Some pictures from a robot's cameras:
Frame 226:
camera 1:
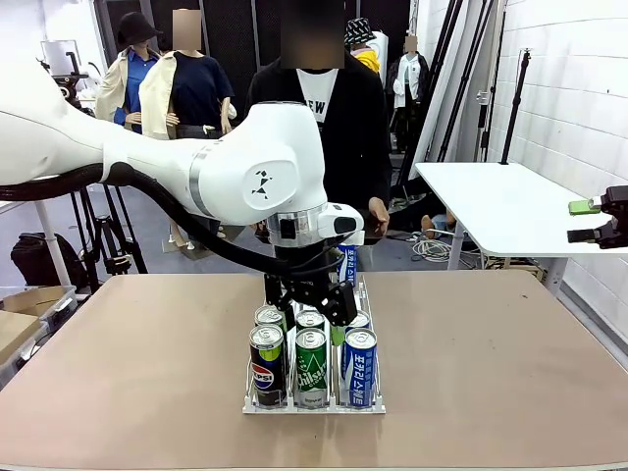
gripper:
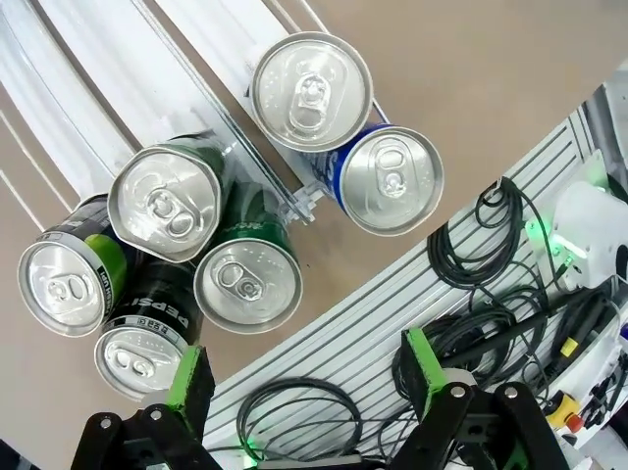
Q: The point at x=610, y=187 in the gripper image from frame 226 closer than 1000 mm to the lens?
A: Yes
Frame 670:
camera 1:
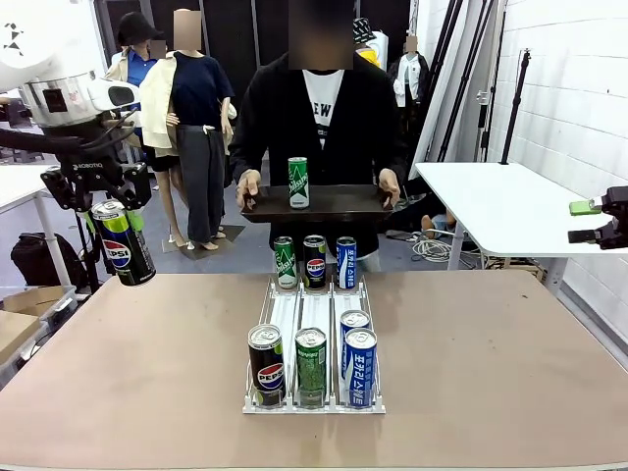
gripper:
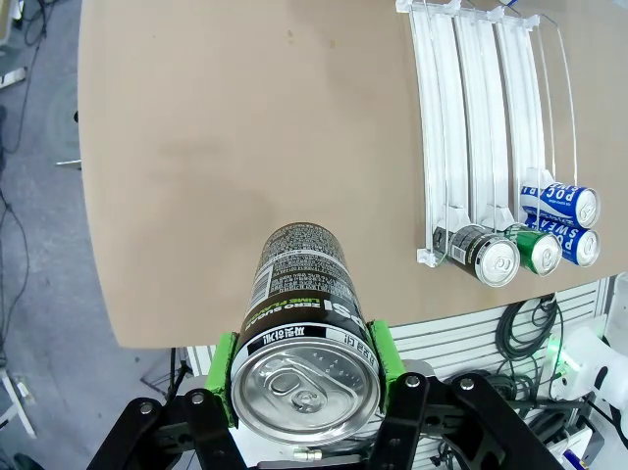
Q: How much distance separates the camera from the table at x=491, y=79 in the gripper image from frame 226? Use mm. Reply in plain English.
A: Roughly 285 mm.
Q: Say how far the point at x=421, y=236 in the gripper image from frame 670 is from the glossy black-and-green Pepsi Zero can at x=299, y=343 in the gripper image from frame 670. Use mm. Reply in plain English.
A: Just about 413 mm.
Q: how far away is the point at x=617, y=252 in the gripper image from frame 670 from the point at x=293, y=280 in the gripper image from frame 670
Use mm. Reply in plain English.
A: They're about 738 mm apart.
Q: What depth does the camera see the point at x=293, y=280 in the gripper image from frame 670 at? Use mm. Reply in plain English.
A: 149 mm from the camera.
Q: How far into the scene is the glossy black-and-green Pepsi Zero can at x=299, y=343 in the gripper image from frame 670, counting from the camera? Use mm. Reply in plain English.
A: About 109 mm from the camera.
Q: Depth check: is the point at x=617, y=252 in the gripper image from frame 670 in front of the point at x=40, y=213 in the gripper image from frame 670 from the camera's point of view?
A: Yes
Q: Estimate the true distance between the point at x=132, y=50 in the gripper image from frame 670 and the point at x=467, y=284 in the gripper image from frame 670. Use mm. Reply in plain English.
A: 602 mm or so.
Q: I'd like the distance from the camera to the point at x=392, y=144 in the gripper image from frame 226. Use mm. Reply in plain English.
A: Around 151 mm.
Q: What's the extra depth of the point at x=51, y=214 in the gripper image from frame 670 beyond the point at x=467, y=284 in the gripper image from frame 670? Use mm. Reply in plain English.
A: My estimate is 749 mm.
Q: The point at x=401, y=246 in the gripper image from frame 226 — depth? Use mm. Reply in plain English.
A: Looks like 328 mm.
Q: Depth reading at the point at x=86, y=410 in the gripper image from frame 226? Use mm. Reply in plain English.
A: Close to 341 mm.
